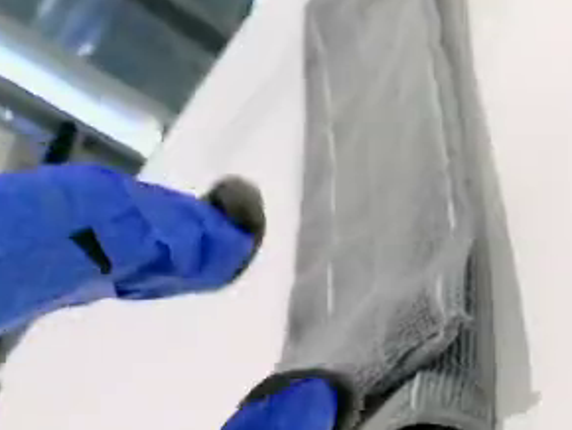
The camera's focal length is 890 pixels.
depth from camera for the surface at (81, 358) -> Roughly 60.4 centimeters.
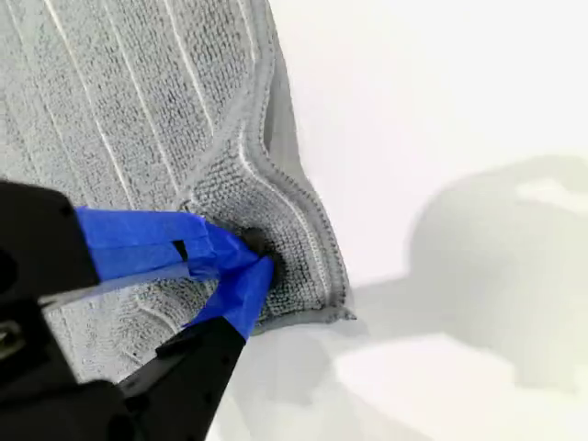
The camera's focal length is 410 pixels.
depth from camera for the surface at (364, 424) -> Roughly 14.9 centimeters.
